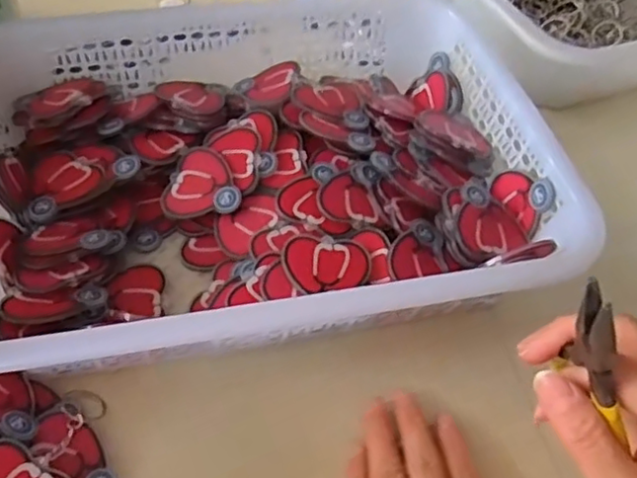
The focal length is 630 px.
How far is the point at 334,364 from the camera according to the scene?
1.227ft

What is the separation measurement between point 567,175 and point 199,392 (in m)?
0.244

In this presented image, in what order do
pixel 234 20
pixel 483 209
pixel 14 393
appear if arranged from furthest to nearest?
pixel 234 20 > pixel 483 209 > pixel 14 393

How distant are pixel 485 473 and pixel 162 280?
0.217 meters

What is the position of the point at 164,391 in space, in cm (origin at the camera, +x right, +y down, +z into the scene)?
(-8.7, 8.5, 35.3)

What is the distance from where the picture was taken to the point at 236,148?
42.7cm

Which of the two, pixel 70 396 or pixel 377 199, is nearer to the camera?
pixel 70 396

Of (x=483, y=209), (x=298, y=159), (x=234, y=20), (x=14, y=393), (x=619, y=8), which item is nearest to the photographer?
(x=14, y=393)

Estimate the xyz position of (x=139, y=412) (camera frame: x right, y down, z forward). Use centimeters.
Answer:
(-9.9, 9.5, 34.6)

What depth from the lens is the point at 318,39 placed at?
0.552 meters

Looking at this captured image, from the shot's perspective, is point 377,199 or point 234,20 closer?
point 377,199

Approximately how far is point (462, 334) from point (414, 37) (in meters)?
0.233

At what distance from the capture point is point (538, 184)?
382 millimetres

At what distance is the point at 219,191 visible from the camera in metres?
0.411

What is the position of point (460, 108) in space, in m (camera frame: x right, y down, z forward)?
(0.101, -0.094, 0.456)

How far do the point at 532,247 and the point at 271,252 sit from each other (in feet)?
0.489

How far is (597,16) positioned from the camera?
58.3 cm

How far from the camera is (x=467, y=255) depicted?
1.196ft

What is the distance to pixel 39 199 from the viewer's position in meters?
0.393

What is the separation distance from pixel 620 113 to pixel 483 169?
19.5cm

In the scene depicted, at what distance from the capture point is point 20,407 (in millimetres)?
322

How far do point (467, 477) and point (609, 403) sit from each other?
0.097m

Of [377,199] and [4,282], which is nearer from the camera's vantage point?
[4,282]
